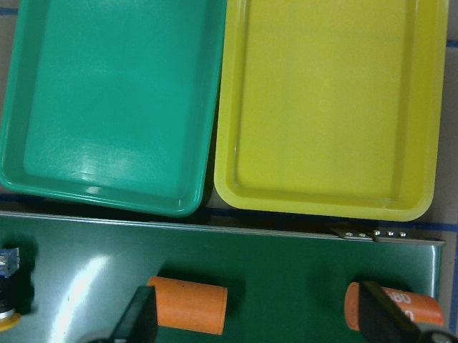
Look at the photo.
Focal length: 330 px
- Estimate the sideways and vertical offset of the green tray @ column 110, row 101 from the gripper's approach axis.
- Shift 16.5 centimetres left and 11.6 centimetres up.
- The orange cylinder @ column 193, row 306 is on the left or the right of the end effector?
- I'd say left.
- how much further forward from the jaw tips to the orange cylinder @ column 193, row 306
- 15.5 centimetres.
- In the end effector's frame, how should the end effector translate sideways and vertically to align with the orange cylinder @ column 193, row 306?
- Shift 4.8 centimetres left and 9.2 centimetres down.
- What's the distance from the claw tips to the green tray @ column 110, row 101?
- It measures 34.1 centimetres.
